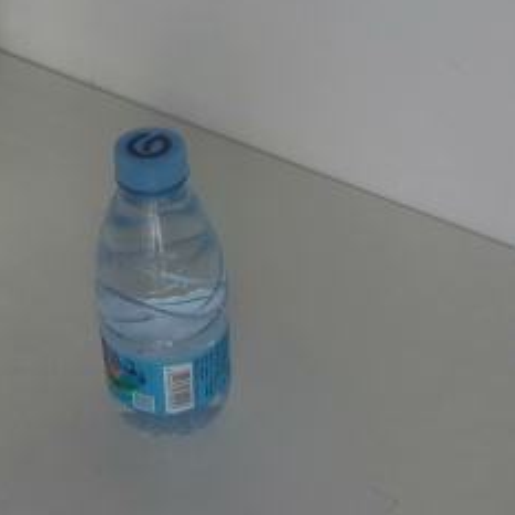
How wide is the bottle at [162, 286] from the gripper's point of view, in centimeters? Approximately 5.9 centimeters.
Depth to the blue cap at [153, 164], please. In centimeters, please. Approximately 41.6 centimeters.
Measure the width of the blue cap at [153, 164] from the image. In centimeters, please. Approximately 3.0 centimeters.
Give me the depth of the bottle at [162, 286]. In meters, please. Approximately 0.444 meters.
